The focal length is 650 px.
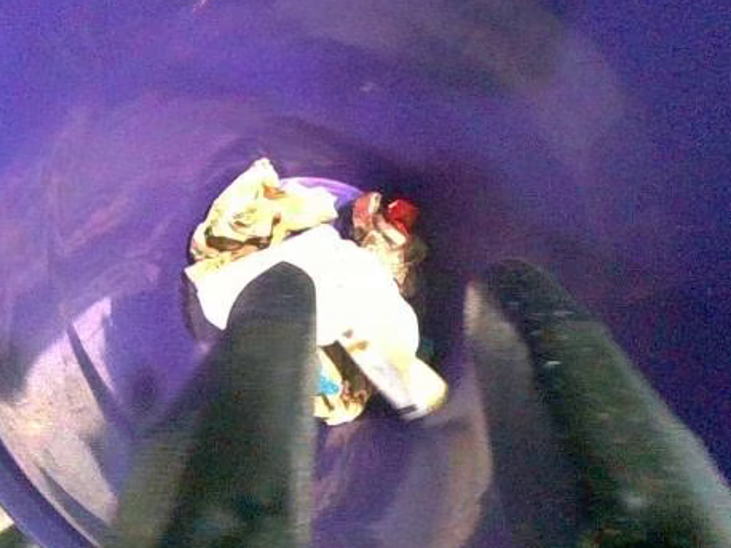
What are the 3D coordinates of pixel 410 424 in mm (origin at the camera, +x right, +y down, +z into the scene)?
(27, 91, 400)

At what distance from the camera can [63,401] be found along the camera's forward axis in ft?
0.690

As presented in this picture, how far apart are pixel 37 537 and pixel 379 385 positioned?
29.7cm

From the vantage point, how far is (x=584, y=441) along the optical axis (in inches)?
2.48

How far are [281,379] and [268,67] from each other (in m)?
0.298

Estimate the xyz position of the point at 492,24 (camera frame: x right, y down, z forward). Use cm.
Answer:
(5.8, -11.5, 29.6)

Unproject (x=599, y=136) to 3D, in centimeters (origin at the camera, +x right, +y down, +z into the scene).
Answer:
(10.6, -6.3, 29.7)

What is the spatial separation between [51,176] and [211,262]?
0.193 metres

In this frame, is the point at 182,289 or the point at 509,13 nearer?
the point at 509,13

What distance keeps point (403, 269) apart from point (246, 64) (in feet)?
0.614

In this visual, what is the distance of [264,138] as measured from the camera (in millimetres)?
414

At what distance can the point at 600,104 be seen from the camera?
28.9 cm

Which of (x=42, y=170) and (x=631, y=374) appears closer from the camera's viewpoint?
(x=631, y=374)

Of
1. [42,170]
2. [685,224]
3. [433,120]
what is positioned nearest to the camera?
[42,170]

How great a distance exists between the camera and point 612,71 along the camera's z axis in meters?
0.276

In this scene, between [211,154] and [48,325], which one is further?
[211,154]

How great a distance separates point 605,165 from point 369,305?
16.9 cm

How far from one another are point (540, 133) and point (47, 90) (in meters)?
0.225

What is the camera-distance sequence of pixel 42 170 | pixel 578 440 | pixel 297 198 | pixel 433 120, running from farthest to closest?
pixel 297 198, pixel 433 120, pixel 42 170, pixel 578 440

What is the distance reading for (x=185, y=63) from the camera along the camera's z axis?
28.9cm

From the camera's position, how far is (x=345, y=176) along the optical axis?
0.465m

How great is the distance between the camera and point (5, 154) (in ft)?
0.623

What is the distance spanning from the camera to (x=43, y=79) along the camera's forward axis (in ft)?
0.669
